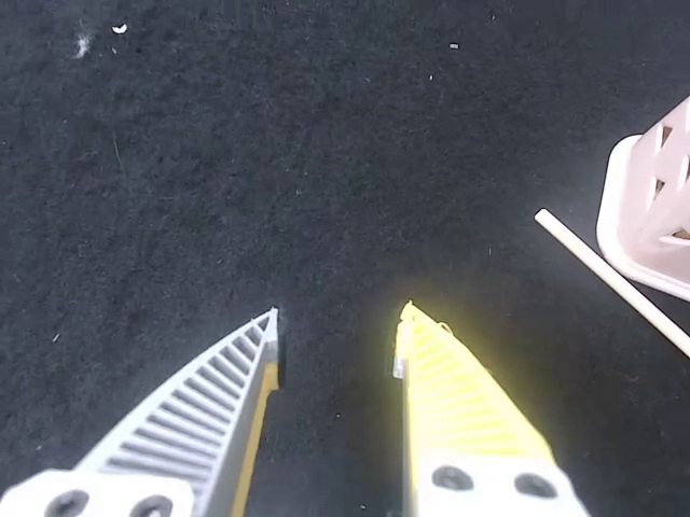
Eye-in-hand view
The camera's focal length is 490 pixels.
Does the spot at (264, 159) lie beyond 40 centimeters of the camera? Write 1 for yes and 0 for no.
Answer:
0
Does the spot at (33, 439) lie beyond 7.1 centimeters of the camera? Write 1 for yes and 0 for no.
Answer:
1
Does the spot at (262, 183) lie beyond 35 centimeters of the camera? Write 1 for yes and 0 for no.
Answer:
0
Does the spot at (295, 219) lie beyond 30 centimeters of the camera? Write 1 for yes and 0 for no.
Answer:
0
